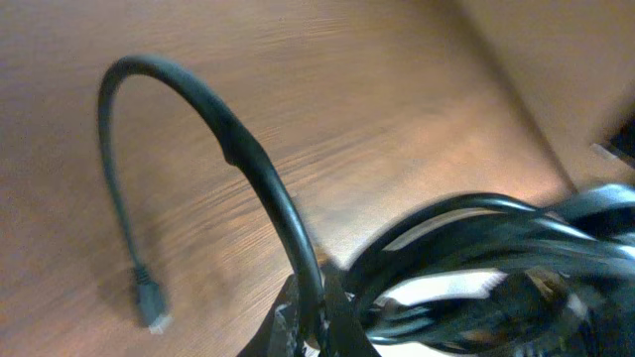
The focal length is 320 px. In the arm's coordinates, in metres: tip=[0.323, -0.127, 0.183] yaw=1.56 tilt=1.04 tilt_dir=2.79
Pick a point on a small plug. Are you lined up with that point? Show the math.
Small plug: at (151, 298)
Spot straight below the gripper: (188, 325)
Error right in the picture ≈ -0.030 m
Error up in the picture ≈ 0.017 m
Picture right, in the arm's axes = (cos(yaw), sin(yaw)) = (cos(1.56), sin(1.56)) = (0.011, 1.000)
Picture up, in the arm's axes = (-sin(yaw), cos(yaw)) = (-1.000, 0.011)
Move = error right × picture right + error up × picture up = -0.030 × (0.011, 1.000) + 0.017 × (-1.000, 0.011) = (-0.017, -0.030) m
Target = tip + move = (0.323, -0.127) + (-0.017, -0.030) = (0.306, -0.157) m
Distance to move = √((-0.017)² + (-0.030)²) = 0.034 m
Lined up (within 0.02 m)? 0.034 ≥ 0.02, so no
